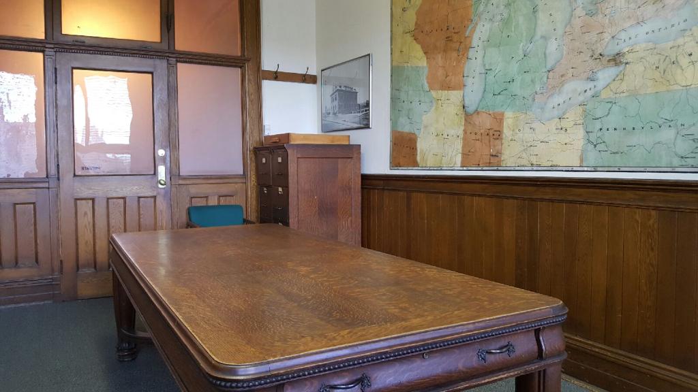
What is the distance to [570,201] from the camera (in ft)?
9.17

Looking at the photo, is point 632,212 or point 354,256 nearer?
point 354,256

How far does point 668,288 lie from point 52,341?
3.58m

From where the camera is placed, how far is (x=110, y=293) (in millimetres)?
4551

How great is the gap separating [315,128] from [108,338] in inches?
113

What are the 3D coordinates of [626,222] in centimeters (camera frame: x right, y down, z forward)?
(137, 13, 255)

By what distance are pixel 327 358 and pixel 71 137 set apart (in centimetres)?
415

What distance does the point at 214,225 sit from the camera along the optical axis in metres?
4.14

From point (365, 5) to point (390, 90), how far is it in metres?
0.87

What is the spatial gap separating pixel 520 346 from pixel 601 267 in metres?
1.65

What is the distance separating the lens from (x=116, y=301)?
2990 mm

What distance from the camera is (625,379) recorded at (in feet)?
8.44

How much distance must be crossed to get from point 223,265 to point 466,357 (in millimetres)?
1010

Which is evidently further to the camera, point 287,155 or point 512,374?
point 287,155

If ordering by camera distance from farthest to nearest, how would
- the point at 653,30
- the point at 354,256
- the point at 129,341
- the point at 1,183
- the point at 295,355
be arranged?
the point at 1,183 > the point at 129,341 > the point at 653,30 > the point at 354,256 > the point at 295,355

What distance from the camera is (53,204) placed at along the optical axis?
14.3 feet

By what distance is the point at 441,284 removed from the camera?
1571mm

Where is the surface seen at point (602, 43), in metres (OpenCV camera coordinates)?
(1.29, -0.78, 2.63)

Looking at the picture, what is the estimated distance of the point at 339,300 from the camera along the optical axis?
1.41 m

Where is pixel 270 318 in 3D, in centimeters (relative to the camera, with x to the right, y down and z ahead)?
(-19, 30, 126)

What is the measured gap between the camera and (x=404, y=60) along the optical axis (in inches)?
159

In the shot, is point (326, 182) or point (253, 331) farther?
point (326, 182)

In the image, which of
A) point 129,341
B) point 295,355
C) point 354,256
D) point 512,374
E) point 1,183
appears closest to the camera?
point 295,355
